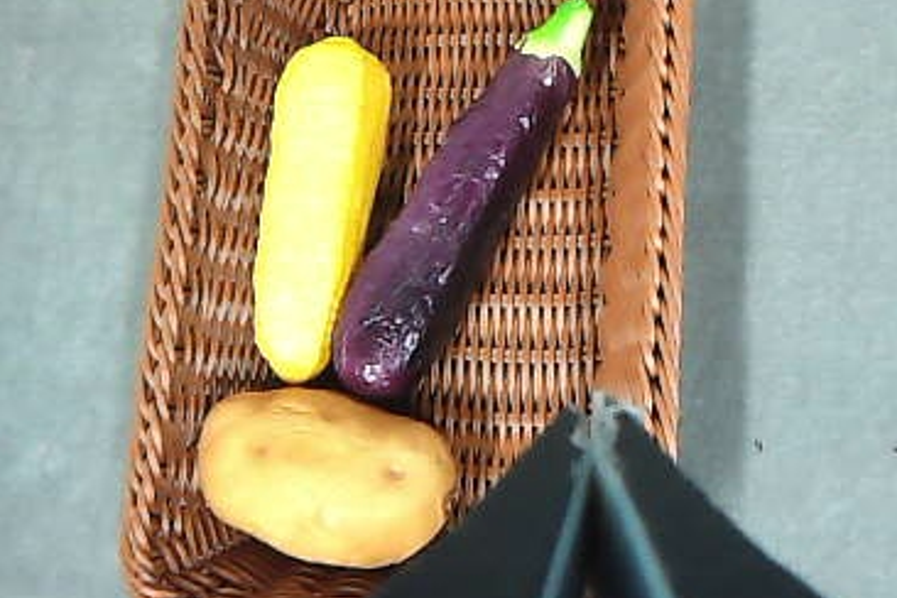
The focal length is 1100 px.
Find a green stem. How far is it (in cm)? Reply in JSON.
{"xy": [560, 33], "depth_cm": 41.5}
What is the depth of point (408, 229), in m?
0.407
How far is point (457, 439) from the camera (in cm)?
43.0
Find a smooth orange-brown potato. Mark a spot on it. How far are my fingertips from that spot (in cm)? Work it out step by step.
Where the fingertips would meet: pixel (604, 432), depth ~ 13.4 cm
Smooth orange-brown potato: pixel (329, 476), depth ~ 37.4 cm
Forward = object depth - fingertip depth = 37.4 - 13.4 = 24.0 cm
Right of the fingertips ~ -9.3 cm
Down from the fingertips ~ 6.1 cm
Distance = sqrt(forward**2 + right**2 + down**2) = sqrt(24.0**2 + (-9.3)**2 + 6.1**2) = 26.5 cm
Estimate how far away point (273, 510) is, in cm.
37.5
